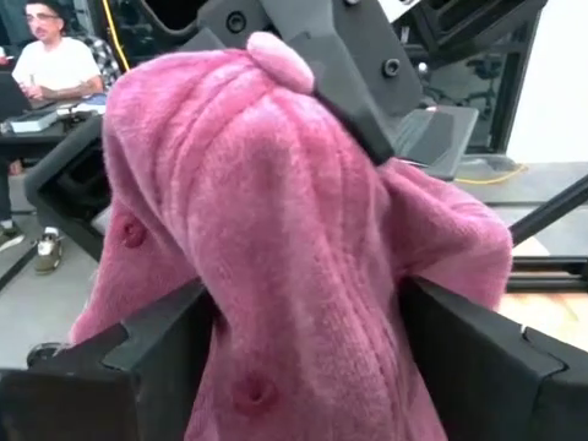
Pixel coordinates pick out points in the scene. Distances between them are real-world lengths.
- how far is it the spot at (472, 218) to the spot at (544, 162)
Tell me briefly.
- Around 338.5 cm.
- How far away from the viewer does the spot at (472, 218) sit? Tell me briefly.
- Roughly 9.7 cm.
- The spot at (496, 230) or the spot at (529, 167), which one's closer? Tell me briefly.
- Closer: the spot at (496, 230)
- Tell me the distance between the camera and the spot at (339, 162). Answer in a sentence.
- It's 8.1 cm away.
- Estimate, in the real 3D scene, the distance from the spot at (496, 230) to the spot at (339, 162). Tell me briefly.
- Close to 4.6 cm.
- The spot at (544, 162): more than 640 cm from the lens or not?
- no
